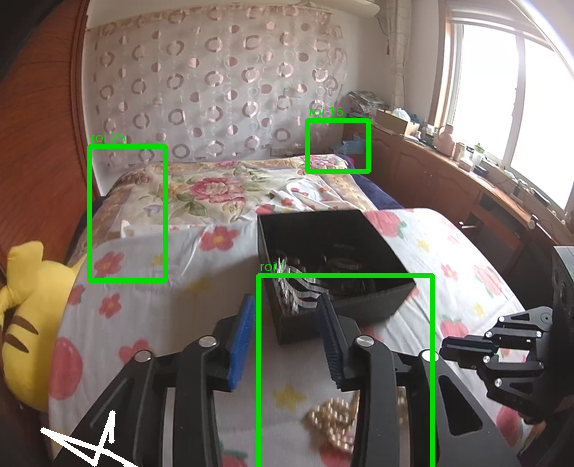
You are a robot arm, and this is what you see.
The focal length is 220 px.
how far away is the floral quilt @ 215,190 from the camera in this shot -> 37.6 inches.
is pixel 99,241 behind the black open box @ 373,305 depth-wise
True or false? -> True.
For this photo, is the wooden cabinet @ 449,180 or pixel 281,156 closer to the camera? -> The wooden cabinet @ 449,180.
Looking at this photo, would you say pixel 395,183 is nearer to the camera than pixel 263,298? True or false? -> False.
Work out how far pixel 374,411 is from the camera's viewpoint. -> 1.7 inches.
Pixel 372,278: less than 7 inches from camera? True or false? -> False.
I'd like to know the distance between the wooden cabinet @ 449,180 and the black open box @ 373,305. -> 54.5 inches.
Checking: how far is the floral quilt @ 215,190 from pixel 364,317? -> 36.2 inches.
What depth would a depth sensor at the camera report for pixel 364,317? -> 7.4 inches.
